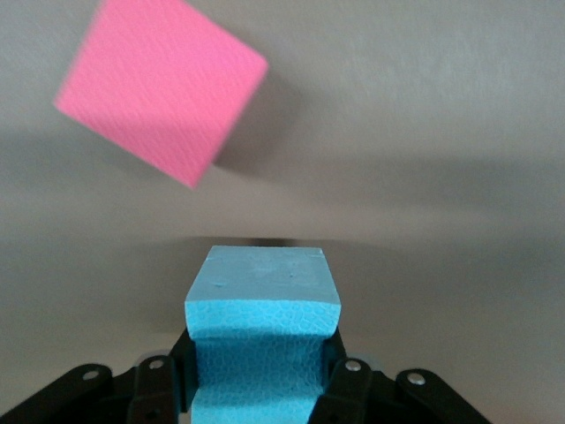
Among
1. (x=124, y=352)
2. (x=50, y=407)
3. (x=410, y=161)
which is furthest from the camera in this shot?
(x=124, y=352)

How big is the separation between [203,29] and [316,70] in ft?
0.261

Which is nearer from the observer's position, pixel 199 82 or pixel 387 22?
pixel 199 82

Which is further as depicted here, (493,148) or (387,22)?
(493,148)

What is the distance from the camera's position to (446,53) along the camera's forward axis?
0.616ft

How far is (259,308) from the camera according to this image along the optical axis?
4.97 inches

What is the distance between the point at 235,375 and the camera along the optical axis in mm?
131

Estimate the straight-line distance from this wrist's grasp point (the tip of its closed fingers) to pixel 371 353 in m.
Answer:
0.111

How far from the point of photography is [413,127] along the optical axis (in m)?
0.198

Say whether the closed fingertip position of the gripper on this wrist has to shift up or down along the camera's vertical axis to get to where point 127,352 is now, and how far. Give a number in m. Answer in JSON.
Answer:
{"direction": "down", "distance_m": 0.029}

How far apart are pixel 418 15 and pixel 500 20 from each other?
0.046 meters

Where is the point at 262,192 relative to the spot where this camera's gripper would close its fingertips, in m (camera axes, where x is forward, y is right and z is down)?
(0.038, -0.003, -0.076)

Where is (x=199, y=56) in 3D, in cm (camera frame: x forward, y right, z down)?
(12.4, -3.1, -5.8)

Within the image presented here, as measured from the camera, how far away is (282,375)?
0.132 metres

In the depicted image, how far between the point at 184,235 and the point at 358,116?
12.4 cm

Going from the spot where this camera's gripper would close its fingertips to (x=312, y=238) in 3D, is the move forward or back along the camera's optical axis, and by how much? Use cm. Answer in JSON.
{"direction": "forward", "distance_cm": 4.9}

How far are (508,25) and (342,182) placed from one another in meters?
0.123

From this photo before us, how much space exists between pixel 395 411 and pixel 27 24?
0.234m

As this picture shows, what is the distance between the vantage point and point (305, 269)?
0.153 meters

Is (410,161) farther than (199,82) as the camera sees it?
Yes

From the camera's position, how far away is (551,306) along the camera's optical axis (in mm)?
241

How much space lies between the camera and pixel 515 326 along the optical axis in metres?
0.244

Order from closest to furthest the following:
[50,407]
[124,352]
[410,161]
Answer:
[50,407], [410,161], [124,352]

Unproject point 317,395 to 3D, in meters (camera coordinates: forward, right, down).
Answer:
(0.134, 0.013, 0.071)

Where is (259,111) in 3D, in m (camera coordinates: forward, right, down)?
(0.188, -0.014, -0.057)

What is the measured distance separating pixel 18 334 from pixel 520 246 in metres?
0.332

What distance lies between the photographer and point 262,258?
16.2 cm
